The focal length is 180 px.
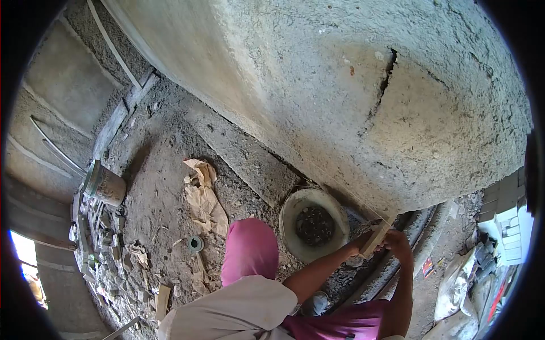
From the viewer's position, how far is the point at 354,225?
678mm

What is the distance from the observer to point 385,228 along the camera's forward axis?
40.2cm

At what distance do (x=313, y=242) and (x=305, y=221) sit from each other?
10.0 centimetres

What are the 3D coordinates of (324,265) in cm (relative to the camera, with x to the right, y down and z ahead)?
(13.0, 22.9, 37.8)

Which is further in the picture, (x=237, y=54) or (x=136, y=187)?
(x=136, y=187)

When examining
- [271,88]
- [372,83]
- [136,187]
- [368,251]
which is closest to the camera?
[372,83]

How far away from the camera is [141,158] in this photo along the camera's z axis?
1206 millimetres

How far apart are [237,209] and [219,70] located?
0.62 metres

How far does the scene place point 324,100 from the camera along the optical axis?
0.27 metres

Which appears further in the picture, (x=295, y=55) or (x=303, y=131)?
(x=303, y=131)

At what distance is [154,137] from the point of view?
1.26m

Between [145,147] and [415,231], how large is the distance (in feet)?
6.37

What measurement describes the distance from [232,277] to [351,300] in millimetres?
515

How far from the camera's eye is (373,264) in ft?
1.91

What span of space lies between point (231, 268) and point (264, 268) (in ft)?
0.26

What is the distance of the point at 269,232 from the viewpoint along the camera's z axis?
0.38m

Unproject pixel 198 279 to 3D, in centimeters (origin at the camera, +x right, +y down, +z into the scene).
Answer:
(-39.5, 56.5, 74.5)

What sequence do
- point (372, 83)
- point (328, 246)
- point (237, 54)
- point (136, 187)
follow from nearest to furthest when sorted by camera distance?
1. point (372, 83)
2. point (237, 54)
3. point (328, 246)
4. point (136, 187)

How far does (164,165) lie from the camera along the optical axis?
3.480ft

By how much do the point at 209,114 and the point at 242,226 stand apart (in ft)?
3.09

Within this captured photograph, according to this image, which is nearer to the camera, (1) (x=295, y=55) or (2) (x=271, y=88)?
(1) (x=295, y=55)

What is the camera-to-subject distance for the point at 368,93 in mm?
185

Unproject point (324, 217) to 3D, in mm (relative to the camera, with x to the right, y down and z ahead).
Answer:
(215, 181, 681)
